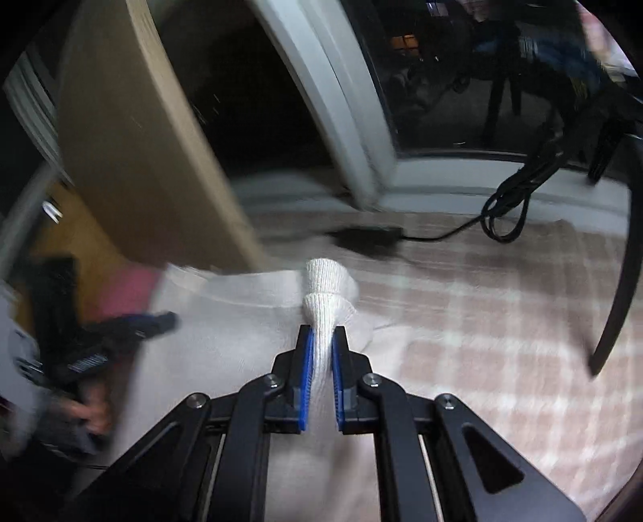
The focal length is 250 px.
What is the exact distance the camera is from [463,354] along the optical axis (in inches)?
4.74

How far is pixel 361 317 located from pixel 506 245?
4.70 inches

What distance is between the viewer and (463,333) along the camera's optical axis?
0.416 feet

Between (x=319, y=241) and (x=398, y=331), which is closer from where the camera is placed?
(x=398, y=331)

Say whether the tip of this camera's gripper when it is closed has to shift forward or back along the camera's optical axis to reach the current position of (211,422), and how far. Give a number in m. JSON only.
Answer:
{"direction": "back", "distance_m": 0.070}

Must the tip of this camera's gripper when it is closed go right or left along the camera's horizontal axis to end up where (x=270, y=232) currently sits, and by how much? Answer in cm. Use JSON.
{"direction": "left", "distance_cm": 5.5}

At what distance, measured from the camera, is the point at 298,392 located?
0.244 feet

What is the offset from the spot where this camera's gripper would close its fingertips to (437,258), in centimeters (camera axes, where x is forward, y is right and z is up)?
(3.3, 8.0, 4.3)

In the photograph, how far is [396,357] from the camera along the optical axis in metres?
0.137

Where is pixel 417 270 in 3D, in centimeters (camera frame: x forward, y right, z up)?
(16.4, 6.6, -0.2)

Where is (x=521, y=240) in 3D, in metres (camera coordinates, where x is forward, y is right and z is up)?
(0.137, 0.147, 0.020)

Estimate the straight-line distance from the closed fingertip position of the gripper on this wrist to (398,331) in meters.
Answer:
0.050

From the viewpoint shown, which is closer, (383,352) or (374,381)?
(374,381)

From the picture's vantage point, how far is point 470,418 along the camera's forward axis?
2.16 inches

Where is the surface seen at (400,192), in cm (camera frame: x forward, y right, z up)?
(20.7, 7.0, 6.7)

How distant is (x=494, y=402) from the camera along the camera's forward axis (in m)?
0.096

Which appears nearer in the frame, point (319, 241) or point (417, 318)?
point (417, 318)

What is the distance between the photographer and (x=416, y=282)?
0.159 metres

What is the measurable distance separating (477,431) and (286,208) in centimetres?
25.8

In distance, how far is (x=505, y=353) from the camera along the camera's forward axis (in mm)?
108

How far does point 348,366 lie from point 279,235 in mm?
177

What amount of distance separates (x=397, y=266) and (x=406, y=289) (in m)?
0.020

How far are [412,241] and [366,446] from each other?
145 millimetres

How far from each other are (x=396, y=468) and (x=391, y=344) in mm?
105

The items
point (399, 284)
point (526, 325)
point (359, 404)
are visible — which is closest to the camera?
point (359, 404)

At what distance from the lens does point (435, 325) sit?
0.138 metres

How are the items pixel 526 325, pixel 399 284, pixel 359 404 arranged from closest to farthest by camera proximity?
pixel 359 404 → pixel 526 325 → pixel 399 284
